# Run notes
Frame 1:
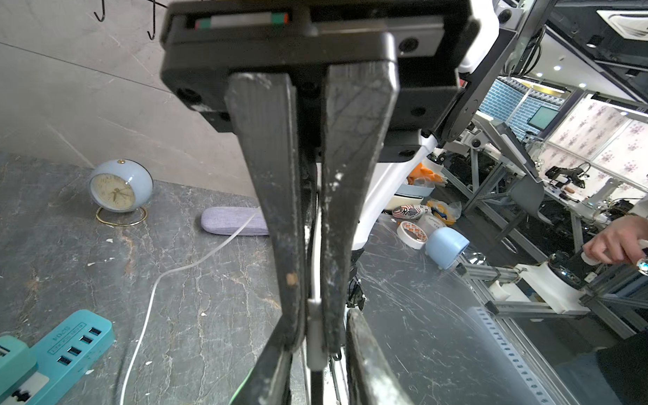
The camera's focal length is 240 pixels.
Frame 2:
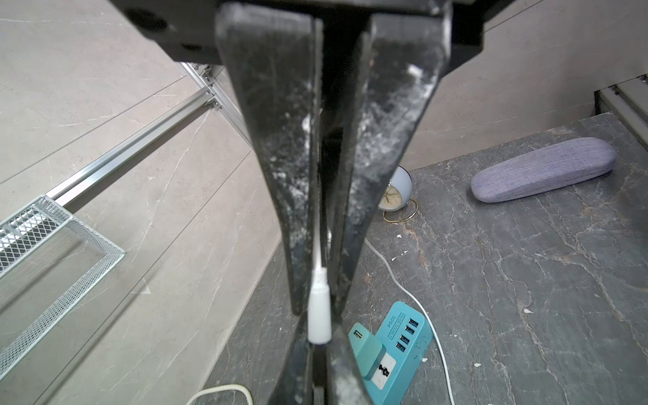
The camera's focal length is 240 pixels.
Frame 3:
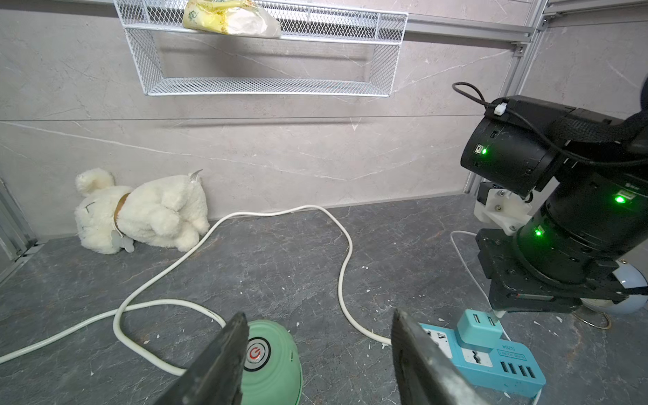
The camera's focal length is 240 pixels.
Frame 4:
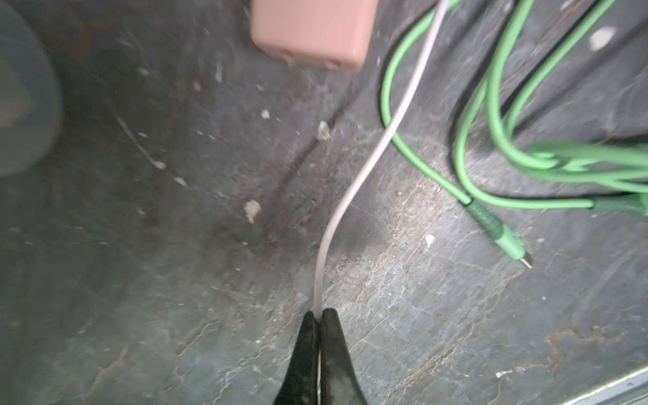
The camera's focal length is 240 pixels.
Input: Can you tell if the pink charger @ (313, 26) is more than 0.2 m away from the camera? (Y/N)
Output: N
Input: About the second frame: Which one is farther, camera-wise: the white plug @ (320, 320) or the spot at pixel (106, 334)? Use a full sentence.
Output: As for the white plug @ (320, 320) and the spot at pixel (106, 334), the farther away is the spot at pixel (106, 334).
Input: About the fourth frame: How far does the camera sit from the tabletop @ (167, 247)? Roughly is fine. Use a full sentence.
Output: The distance from the camera to the tabletop @ (167, 247) is 0.13 m.
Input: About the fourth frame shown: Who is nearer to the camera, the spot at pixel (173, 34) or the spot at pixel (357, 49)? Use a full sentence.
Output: Looking at the spot at pixel (173, 34) and the spot at pixel (357, 49), the camera sits closer to the spot at pixel (357, 49).
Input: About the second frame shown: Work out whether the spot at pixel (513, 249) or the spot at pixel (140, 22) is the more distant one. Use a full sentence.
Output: Depth comparison of the spot at pixel (513, 249) and the spot at pixel (140, 22): the farther is the spot at pixel (513, 249).
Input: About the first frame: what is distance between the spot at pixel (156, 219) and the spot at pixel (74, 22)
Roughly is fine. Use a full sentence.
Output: The spot at pixel (156, 219) and the spot at pixel (74, 22) are 0.37 m apart.
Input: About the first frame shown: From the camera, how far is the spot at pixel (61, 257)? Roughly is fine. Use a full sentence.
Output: The camera is separated from the spot at pixel (61, 257) by 0.35 m.
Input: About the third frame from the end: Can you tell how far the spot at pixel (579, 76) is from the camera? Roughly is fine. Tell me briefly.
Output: The spot at pixel (579, 76) sits 0.40 m from the camera.
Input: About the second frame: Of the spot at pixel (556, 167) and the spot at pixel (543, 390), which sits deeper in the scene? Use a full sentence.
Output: In terms of distance to the camera, between the spot at pixel (556, 167) and the spot at pixel (543, 390) the larger belongs to the spot at pixel (556, 167).
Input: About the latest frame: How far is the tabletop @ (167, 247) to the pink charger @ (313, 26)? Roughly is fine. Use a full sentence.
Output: Measured point to point, the tabletop @ (167, 247) and the pink charger @ (313, 26) are 0.13 m apart.
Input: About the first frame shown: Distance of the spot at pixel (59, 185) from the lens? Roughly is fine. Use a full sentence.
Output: The estimated depth of the spot at pixel (59, 185) from the camera is 0.44 m.
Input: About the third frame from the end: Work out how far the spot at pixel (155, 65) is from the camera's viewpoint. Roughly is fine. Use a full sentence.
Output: The spot at pixel (155, 65) is at a depth of 0.59 m.
